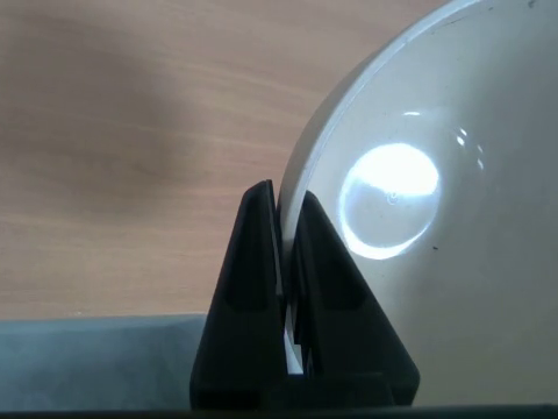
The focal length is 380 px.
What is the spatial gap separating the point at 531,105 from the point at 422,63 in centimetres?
5.4

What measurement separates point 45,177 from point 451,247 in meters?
0.241

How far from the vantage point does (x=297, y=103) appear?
378mm

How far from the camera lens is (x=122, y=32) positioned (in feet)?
0.983

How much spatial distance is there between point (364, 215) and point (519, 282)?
0.074 metres

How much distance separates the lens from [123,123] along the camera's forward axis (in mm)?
274

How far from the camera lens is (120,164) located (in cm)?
26.2

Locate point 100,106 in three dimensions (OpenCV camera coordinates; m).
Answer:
(-0.132, -0.076, 0.269)

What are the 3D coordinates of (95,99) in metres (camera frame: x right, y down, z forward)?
(-0.135, -0.081, 0.269)

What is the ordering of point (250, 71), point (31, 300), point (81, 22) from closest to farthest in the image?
point (31, 300) → point (81, 22) → point (250, 71)

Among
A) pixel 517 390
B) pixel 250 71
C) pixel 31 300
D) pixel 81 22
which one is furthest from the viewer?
pixel 250 71

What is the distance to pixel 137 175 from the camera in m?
0.266

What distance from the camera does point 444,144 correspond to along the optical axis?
172 mm

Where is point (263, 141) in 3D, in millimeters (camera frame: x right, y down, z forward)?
(-15, -61, 339)

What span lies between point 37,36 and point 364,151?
0.253 m

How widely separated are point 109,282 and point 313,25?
0.358m

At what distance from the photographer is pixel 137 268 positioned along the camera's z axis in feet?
0.811

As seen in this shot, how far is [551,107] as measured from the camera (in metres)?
0.158

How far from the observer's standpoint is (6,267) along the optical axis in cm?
20.7

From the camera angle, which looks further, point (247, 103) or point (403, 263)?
point (247, 103)

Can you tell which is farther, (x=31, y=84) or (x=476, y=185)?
(x=31, y=84)

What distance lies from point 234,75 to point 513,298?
279 millimetres

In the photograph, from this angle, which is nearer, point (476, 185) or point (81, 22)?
point (476, 185)
